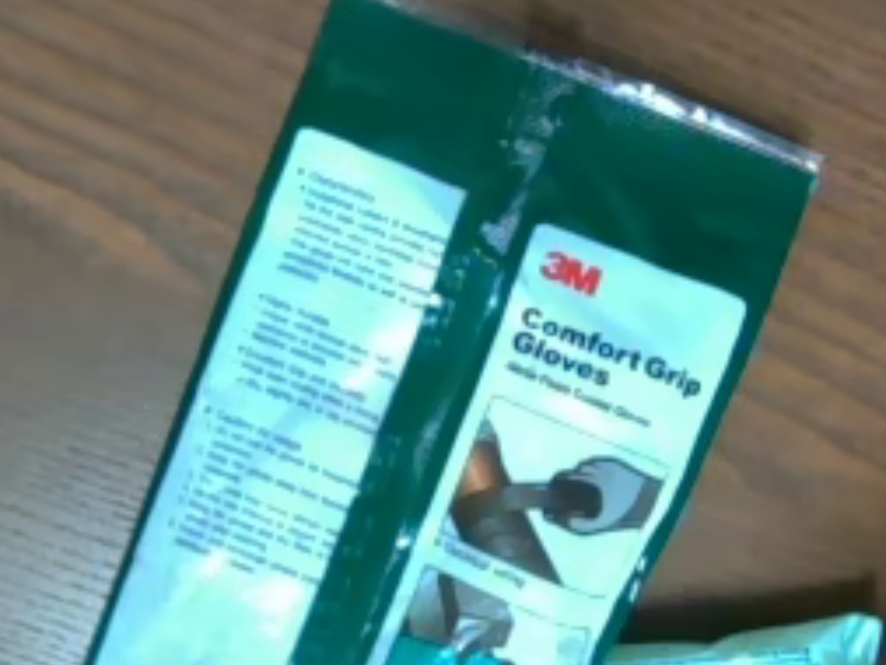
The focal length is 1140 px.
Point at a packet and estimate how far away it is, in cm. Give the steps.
Location: (523, 225)
Edge pixels: (162, 463), (614, 635)
Size in the image = sqrt((614 - 162)^2 + (635 - 463)^2) = 484 px
Physical size ≈ 12.9 cm
Distance from the camera = focal length * physical size / size in the image = 1140 * 12.9 / 484 = 30.4 cm
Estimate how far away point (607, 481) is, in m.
0.300
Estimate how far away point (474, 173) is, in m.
0.309
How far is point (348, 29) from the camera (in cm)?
31.4
